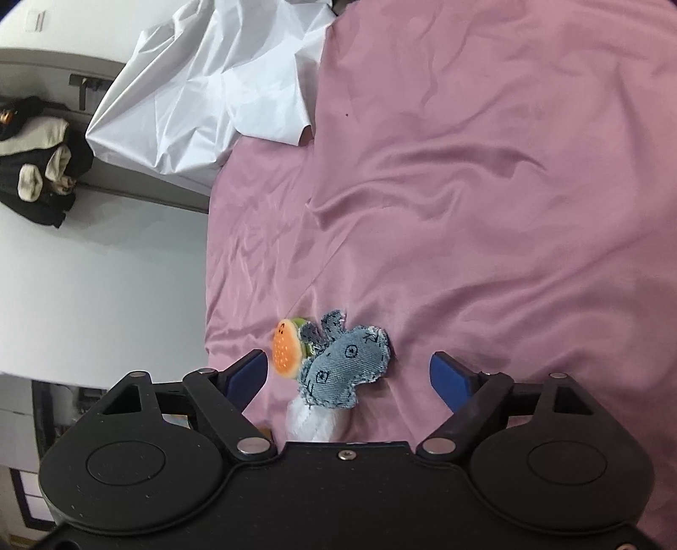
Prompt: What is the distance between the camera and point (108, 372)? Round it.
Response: 39 inches.

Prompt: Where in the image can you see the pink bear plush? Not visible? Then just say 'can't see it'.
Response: can't see it

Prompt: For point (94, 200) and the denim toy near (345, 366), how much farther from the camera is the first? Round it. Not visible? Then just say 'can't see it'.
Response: 37 inches.

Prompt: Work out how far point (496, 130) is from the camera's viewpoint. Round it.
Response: 5 inches.

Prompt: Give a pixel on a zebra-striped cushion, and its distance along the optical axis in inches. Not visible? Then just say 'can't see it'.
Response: can't see it

